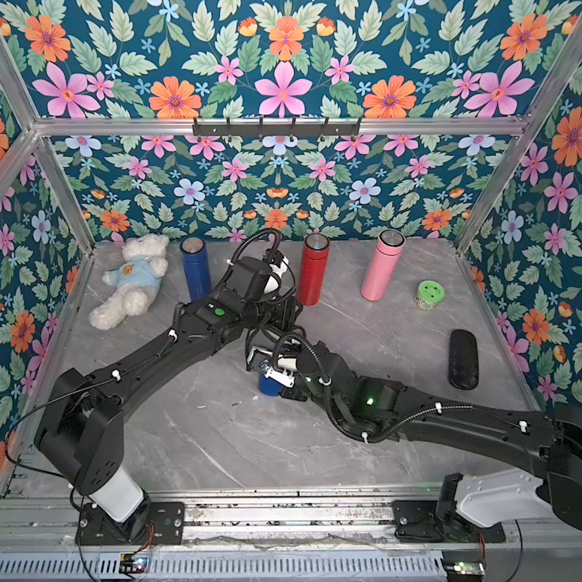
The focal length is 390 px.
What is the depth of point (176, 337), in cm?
54.0
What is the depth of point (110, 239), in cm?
125.8
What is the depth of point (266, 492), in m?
0.811
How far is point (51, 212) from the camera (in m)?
1.080
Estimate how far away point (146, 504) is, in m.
0.670
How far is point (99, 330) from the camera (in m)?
1.001
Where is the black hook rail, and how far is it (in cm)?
(228, 130), 93.6 cm
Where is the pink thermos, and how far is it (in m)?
(390, 242), 0.933 m
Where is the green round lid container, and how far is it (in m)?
(429, 293), 1.045 m
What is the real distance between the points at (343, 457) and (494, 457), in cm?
39.9
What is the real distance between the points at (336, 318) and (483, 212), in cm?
54.2
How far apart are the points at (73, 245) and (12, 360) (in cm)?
42.0
